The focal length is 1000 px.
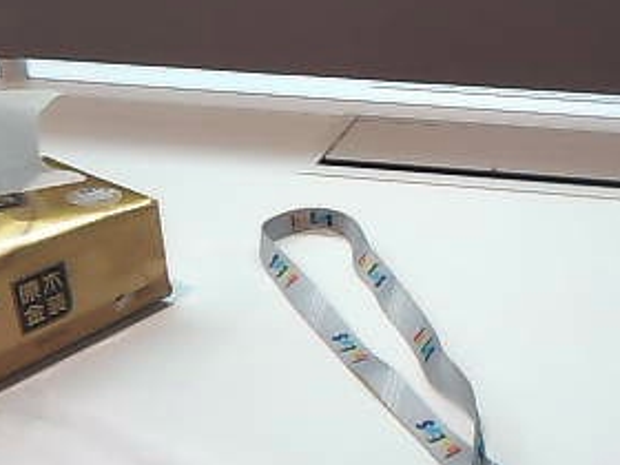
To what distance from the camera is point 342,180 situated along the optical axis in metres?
0.67

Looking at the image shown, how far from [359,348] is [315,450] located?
7.4 cm

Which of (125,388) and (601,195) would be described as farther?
(601,195)

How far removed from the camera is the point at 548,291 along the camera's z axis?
51.6 cm

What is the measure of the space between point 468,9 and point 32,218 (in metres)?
0.37

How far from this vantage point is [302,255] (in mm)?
570

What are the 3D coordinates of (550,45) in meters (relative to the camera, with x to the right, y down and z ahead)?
(0.175, -0.137, 0.717)

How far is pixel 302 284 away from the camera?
0.53 meters

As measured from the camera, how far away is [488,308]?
50.4 centimetres

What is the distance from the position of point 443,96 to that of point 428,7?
0.08m

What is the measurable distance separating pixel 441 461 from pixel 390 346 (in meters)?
0.09

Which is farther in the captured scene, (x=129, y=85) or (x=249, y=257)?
(x=129, y=85)

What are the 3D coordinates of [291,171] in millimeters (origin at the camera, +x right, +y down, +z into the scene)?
(-13, -41, 682)

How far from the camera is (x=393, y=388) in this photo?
448mm

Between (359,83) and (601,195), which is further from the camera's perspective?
(359,83)

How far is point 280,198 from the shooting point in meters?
0.65

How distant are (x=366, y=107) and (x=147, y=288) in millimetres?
319

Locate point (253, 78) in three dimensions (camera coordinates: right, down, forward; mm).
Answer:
(-47, -128, 844)

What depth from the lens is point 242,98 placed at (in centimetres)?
82.8

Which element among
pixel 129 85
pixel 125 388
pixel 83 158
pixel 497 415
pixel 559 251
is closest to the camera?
pixel 497 415

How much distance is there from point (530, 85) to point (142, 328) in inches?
14.35

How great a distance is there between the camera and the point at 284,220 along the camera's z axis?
1.942ft

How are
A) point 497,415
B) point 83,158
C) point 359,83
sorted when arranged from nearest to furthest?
point 497,415 → point 83,158 → point 359,83
